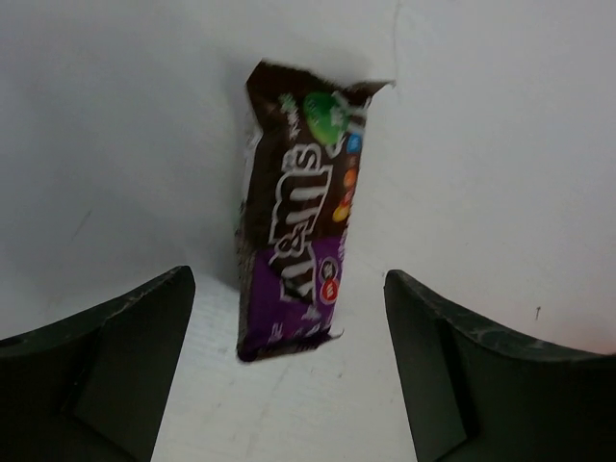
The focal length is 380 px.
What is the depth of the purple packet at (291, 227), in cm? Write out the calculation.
True span ≈ 10.6 cm
Opposite edges: (270, 356), (317, 77)
Span in pixels = √((317 - 270)² + (356 - 77)²) = 283 px
Depth = focal length · true span / span in pixels = 380 · 10.6 / 283 = 14.2 cm
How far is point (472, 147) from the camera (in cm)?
19.3
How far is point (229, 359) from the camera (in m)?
0.180
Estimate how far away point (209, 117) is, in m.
0.148
